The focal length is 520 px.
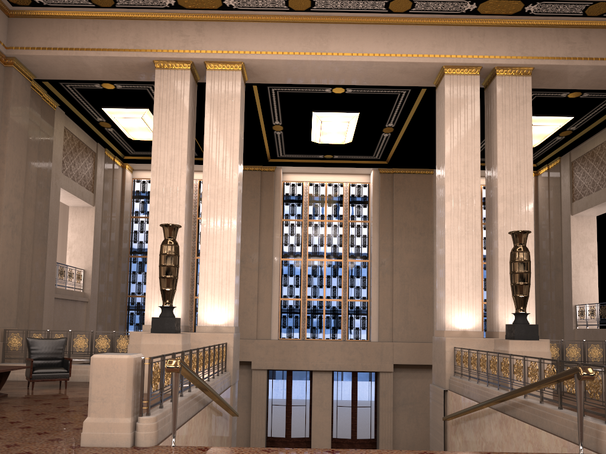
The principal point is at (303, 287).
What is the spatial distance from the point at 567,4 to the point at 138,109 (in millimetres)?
9650

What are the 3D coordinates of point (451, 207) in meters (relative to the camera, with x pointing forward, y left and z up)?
(10.19, -2.91, 1.56)

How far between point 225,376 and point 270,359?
7.31 meters

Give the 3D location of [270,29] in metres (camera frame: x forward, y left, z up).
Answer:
(10.30, 0.64, 5.08)

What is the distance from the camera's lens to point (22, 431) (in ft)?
17.1

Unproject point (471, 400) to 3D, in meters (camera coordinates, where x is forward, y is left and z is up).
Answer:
(8.25, -2.66, -1.80)

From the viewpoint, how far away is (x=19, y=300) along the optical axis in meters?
11.0

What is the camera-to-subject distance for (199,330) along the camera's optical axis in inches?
393

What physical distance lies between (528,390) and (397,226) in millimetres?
11652

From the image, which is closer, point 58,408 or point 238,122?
point 58,408

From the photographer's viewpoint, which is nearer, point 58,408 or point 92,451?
point 92,451

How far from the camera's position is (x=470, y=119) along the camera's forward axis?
33.9ft

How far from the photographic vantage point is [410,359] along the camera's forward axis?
16.3 meters

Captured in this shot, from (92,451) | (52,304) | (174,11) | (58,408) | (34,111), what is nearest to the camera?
(92,451)

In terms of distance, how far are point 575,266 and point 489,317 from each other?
19.8ft

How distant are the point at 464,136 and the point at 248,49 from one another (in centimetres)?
461

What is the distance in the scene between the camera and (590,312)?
46.2 feet

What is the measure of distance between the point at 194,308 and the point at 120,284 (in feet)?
8.14

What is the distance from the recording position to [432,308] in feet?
54.9

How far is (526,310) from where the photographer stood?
10.0 meters

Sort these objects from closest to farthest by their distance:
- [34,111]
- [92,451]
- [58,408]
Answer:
1. [92,451]
2. [58,408]
3. [34,111]

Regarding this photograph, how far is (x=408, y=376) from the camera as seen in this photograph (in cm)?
1688

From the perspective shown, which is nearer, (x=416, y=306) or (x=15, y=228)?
(x=15, y=228)
